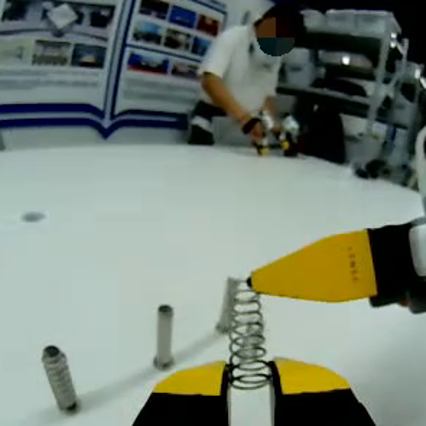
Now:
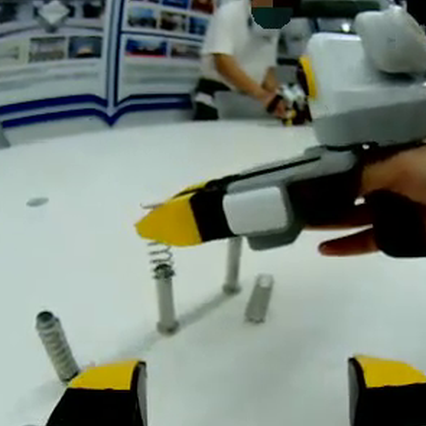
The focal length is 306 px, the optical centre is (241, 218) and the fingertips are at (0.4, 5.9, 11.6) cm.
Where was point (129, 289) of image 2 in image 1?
[126, 322]
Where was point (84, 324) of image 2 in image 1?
[84, 355]
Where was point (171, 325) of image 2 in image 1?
[166, 361]
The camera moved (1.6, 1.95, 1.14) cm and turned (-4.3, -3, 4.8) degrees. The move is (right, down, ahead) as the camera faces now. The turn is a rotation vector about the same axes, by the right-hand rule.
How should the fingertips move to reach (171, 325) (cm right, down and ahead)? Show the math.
In image 1: (166, 361)
Lens distortion: large, but it mostly cancels out here
Corrected for the turn = (166, 361) rotated by (4.3, 3, -4.8) degrees = (196, 337)
Parallax in x = 196 - 171 = 25 px
Pixels from centre = 196 - 241 = -45 px
Depth = (focal length · move right - pixels from centre · move ahead) / parallax = (306 · 1.6 - (-45) · 1.14) / 25 = (489.6 - (-51.3)) / 25 = 540.9 / 25 = 21.6 cm
Right of the camera ≈ -5.3 cm
Down from the camera ≈ 8.1 cm
From the fingertips = (right, down, depth) - fingertips = (-5.3, 8.1, 21.6) - (0.4, 5.9, 11.6) = (-5.7, 2.2, 10.0) cm
Is that point where the fingertips would close? no
